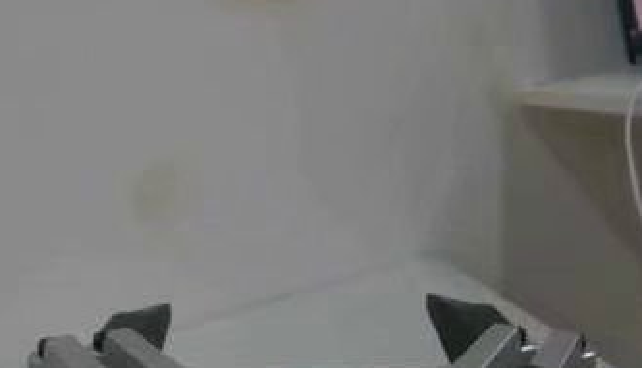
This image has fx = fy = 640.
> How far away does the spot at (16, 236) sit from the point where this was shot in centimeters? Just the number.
59.7
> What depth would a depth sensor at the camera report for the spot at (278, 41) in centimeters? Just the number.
64.1
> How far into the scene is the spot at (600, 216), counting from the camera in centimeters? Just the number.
76.9
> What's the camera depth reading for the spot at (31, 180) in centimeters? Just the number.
59.4
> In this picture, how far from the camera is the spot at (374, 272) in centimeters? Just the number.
70.0
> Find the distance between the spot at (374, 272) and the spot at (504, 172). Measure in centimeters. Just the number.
18.5
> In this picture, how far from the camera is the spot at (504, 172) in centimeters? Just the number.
73.0
